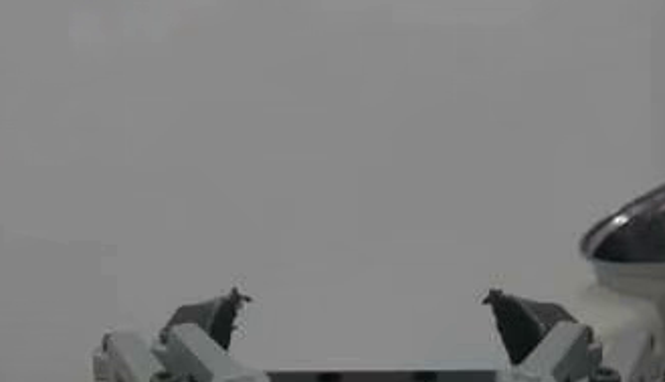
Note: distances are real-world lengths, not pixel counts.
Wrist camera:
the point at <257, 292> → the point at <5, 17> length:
36.4 centimetres.
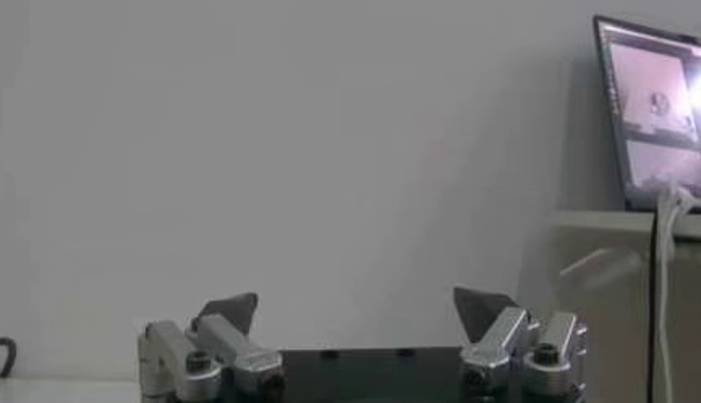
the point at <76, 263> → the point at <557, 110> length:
58.2 centimetres.
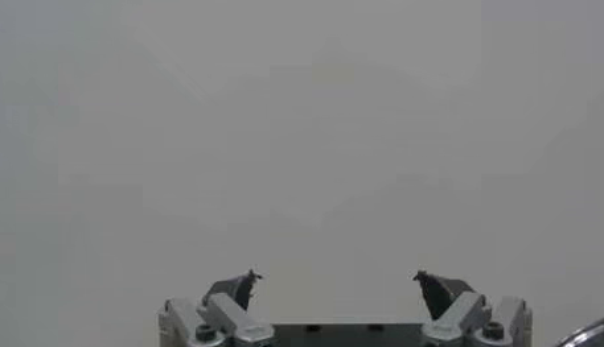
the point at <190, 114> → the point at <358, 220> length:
30.3 centimetres.
